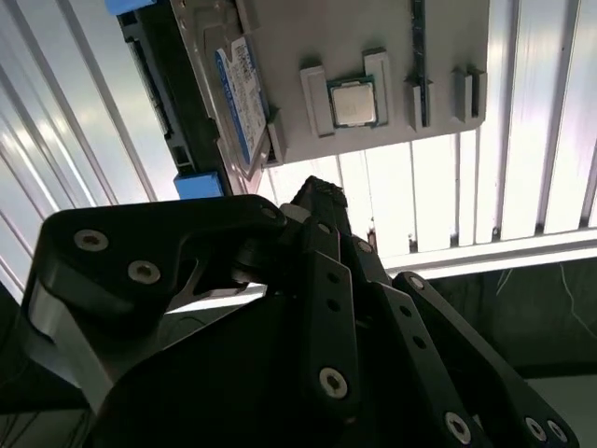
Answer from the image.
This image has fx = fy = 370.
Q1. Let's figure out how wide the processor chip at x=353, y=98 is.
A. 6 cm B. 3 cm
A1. B.

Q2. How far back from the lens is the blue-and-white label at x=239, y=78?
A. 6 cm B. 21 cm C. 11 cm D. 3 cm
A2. B.

